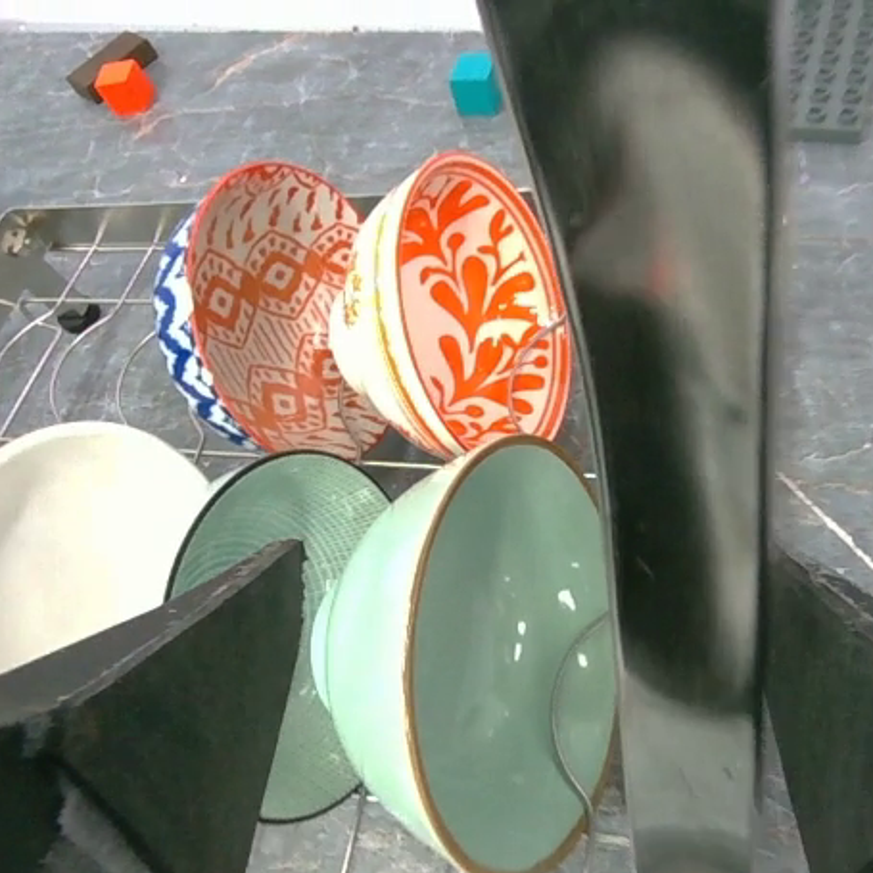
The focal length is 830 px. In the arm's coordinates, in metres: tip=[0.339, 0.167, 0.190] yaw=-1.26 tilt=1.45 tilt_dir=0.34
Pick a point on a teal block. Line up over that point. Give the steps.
Teal block: at (478, 94)
Spot straight below the gripper: (627, 769)
Offset right in the picture ≈ -0.062 m
Offset up in the picture ≈ 0.381 m
Picture right, in the arm's axes = (cos(yaw), sin(yaw)) = (cos(-1.26), sin(-1.26)) = (0.306, -0.952)
Picture up, in the arm's axes = (-sin(yaw), cos(yaw)) = (0.952, 0.306)
Move = offset right × picture right + offset up × picture up = -0.062 × (0.306, -0.952) + 0.381 × (0.952, 0.306) = (0.344, 0.176) m
New position = tip + move = (0.339, 0.167) + (0.344, 0.176) = (0.683, 0.343) m
Length of the move = √(0.344² + 0.176²) = 0.386 m
Lined up already (within 0.02 m)? 0.386 ≥ 0.02, so no
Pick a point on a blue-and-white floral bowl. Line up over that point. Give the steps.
Blue-and-white floral bowl: at (173, 292)
Spot straight below the gripper: (627, 769)
Offset right in the picture ≈ -0.130 m
Offset up in the picture ≈ 0.131 m
Picture right, in the arm's axes = (cos(yaw), sin(yaw)) = (cos(-1.26), sin(-1.26)) = (0.306, -0.952)
Picture up, in the arm's axes = (-sin(yaw), cos(yaw)) = (0.952, 0.306)
Move = offset right × picture right + offset up × picture up = -0.130 × (0.306, -0.952) + 0.131 × (0.952, 0.306) = (0.085, 0.164) m
New position = tip + move = (0.339, 0.167) + (0.085, 0.164) = (0.424, 0.331) m
Length of the move = √(0.085² + 0.164²) = 0.185 m
Lined up already (within 0.02 m)? 0.185 ≥ 0.02, so no
